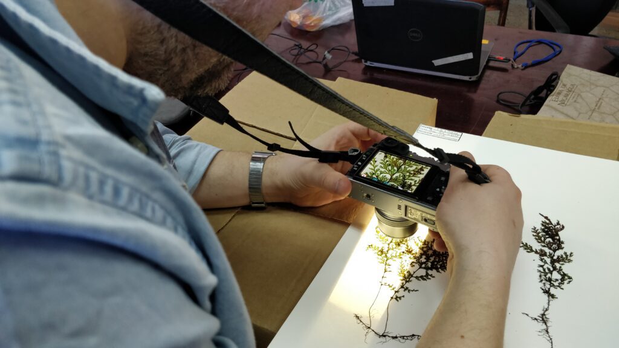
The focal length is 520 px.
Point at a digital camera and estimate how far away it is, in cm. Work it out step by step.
Pixel: (398, 187)
Edge pixels: (361, 154), (436, 219)
Size in the image = sqrt((436 - 361)**2 + (219 - 154)**2) = 99 px
Real size ~ 11.4 cm
Distance = focal length * real size / size in the image = 520 * 11.4 / 99 = 59.9 cm
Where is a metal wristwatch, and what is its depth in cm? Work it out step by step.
Pixel: (257, 178)
Edge pixels: (255, 207), (259, 151)
Size in the image = sqrt((259 - 255)**2 + (207 - 151)**2) = 56 px
Real size ~ 7.6 cm
Distance = focal length * real size / size in the image = 520 * 7.6 / 56 = 70.6 cm
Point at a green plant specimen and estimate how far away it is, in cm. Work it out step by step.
Pixel: (549, 268)
Edge pixels: (549, 219), (550, 346)
Size in the image = sqrt((550 - 549)**2 + (346 - 219)**2) = 127 px
Real size ~ 13.9 cm
Distance = focal length * real size / size in the image = 520 * 13.9 / 127 = 56.9 cm
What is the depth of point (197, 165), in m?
0.70
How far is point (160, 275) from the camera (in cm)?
33.6
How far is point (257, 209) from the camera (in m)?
0.71
